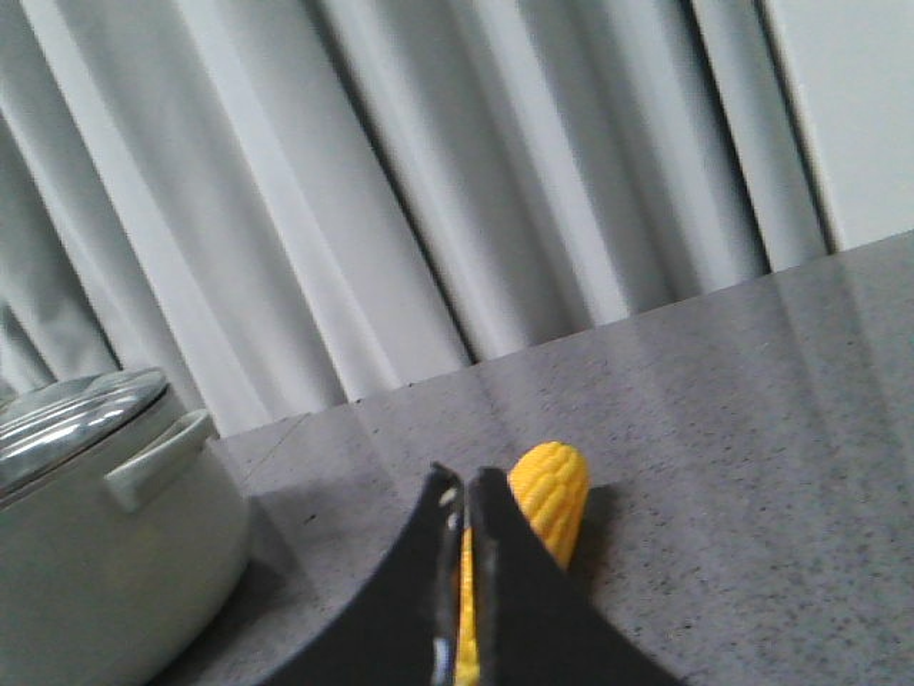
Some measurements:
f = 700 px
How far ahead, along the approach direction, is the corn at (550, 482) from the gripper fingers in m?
0.203
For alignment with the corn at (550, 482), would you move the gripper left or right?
right
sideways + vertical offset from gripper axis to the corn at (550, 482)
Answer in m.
0.047 to the right; 0.125 down
